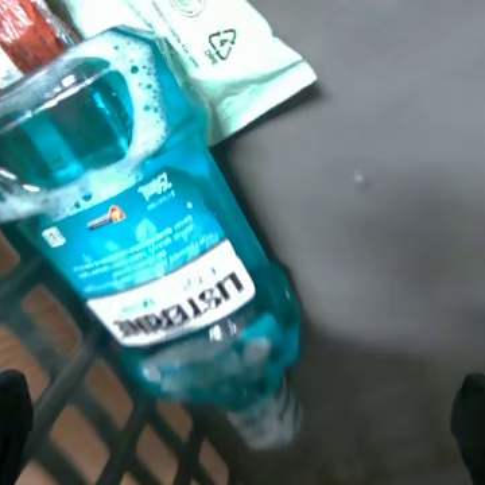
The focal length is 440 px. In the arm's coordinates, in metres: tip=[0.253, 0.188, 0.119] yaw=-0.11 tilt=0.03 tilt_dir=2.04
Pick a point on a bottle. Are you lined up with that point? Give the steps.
Bottle: pixel (78, 156)
Going straight down, the gripper lands at: (239, 263)
Gap right in the image ≈ -0.050 m
Gap up in the image ≈ 0.038 m
Image right, in the arm's axes = (cos(yaw), sin(yaw)) = (cos(-0.11), sin(-0.11)) = (0.994, -0.110)
Image up, in the arm's axes = (-sin(yaw), cos(yaw)) = (0.110, 0.994)
Move = gap right × image right + gap up × image up = -0.050 × (0.994, -0.110) + 0.038 × (0.110, 0.994) = (-0.046, 0.043) m
Goal = tip + move = (0.253, 0.188) + (-0.046, 0.043) = (0.207, 0.231) m
Distance to move = √((-0.046)² + 0.043²) = 0.063 m
Lined up (within 0.02 m)? 0.063 ≥ 0.02, so no
